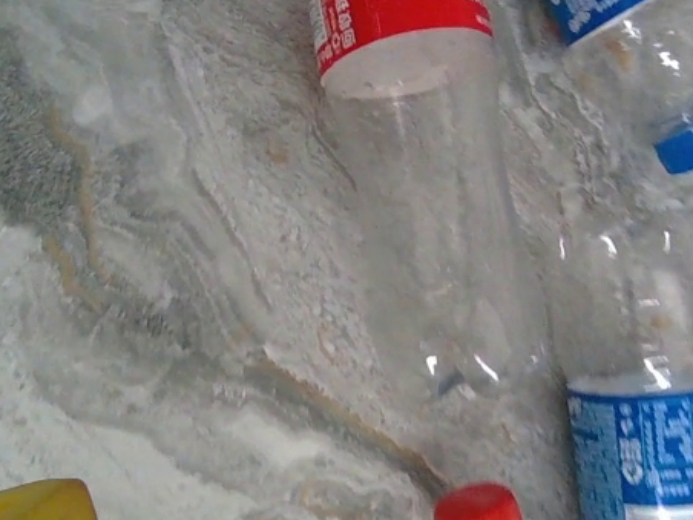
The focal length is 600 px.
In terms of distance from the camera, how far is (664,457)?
201mm

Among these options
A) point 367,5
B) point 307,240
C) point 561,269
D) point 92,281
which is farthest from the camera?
point 561,269

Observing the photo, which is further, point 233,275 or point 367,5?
point 233,275

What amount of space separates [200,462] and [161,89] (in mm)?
135

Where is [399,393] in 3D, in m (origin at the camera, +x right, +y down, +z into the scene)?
(0.021, 0.053, 0.236)

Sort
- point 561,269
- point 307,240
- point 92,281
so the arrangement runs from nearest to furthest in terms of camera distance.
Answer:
point 92,281, point 307,240, point 561,269

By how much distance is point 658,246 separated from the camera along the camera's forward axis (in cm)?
27.7

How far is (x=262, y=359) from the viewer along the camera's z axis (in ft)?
0.735

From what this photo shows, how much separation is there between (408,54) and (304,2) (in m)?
0.071

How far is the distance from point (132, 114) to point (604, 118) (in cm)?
20.5

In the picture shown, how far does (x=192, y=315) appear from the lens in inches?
8.63

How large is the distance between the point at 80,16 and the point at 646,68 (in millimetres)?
221

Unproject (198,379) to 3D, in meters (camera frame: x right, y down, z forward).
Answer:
(-0.053, 0.043, 0.217)

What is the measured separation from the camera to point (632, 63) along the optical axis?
9.76 inches

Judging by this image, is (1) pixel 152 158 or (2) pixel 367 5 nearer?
(2) pixel 367 5

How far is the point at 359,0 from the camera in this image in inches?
7.59

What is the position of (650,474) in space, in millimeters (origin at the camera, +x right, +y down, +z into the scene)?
(108, 76, 203)

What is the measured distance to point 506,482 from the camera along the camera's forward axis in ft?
0.801

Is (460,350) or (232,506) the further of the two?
(460,350)

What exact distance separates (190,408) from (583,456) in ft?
0.490

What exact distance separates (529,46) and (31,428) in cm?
25.0

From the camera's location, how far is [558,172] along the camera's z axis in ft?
0.875

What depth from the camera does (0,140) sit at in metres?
0.210
